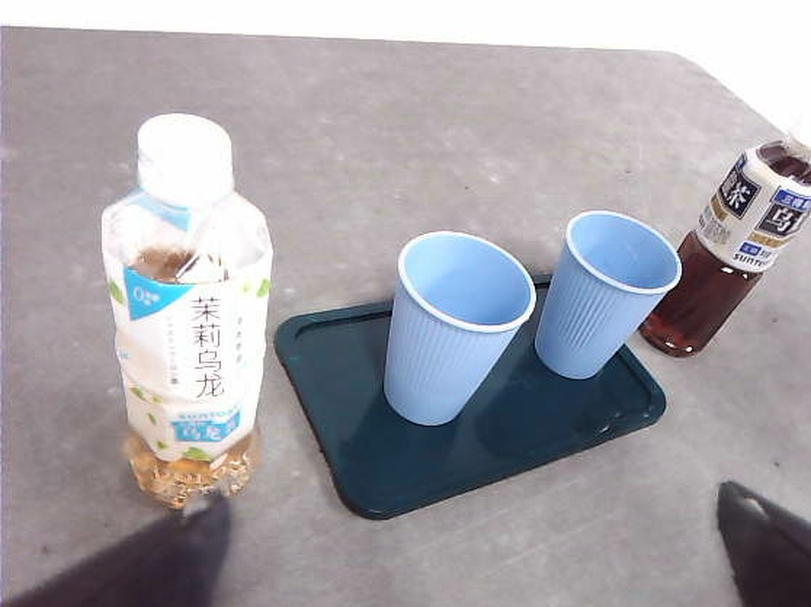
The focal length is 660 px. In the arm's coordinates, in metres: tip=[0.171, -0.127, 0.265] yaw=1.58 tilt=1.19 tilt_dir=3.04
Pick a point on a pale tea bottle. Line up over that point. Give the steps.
Pale tea bottle: pixel (186, 308)
Spot straight below the gripper: below the image
Error right in the image ≈ -0.093 m
Error up in the image ≈ 0.125 m
Image right, in the arm's axes = (cos(yaw), sin(yaw)) = (cos(1.58), sin(1.58)) = (-0.009, 1.000)
Image up, in the arm's axes = (-sin(yaw), cos(yaw)) = (-1.000, -0.009)
Move = error right × image right + error up × image up = -0.093 × (-0.009, 1.000) + 0.125 × (-1.000, -0.009) = (-0.124, -0.094) m
Target = tip + move = (0.171, -0.127) + (-0.124, -0.094) = (0.047, -0.221) m
Distance to move = √((-0.124)² + (-0.094)²) = 0.156 m
Lined up before moving (within 0.02 m)? 0.156 ≥ 0.02, so no
